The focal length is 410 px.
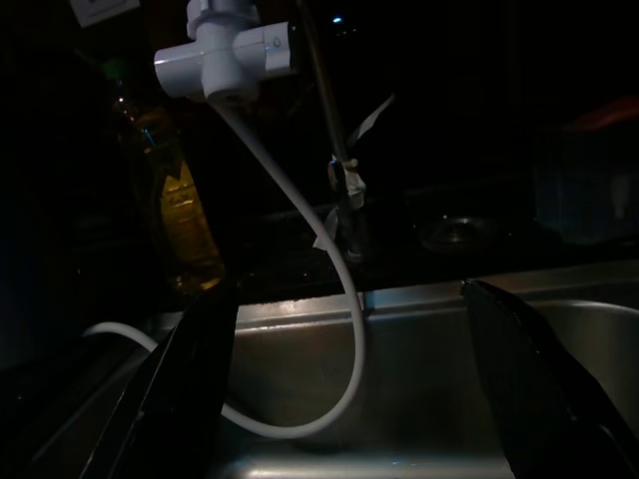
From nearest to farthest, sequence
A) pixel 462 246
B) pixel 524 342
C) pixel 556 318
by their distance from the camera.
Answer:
pixel 524 342
pixel 556 318
pixel 462 246

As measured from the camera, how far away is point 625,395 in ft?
1.066

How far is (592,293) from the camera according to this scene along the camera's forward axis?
0.335 m

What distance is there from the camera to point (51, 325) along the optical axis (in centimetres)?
39.1

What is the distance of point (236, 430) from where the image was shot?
0.453 meters

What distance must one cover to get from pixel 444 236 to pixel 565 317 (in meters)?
0.133

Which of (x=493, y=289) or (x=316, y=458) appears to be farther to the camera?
(x=316, y=458)

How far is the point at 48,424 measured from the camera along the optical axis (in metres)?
0.335

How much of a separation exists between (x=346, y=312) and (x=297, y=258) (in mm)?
111

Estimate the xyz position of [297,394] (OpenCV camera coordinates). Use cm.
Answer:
(-2.3, 17.8, 43.0)

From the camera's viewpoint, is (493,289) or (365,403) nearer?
(493,289)

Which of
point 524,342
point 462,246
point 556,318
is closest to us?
point 524,342

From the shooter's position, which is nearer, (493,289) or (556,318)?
(493,289)

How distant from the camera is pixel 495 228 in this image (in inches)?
16.15

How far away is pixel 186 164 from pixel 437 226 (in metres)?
0.281

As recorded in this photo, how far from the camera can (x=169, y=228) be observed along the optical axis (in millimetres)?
471

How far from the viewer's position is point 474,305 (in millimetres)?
98

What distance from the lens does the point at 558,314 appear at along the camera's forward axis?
0.341 metres

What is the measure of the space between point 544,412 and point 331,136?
1.146 feet

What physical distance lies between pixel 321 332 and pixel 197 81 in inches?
10.39

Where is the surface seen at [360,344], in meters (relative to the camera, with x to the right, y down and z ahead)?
(0.041, 0.112, 0.390)

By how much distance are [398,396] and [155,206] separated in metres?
0.341

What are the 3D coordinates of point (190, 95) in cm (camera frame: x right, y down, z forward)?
(-7.8, -8.2, 24.3)
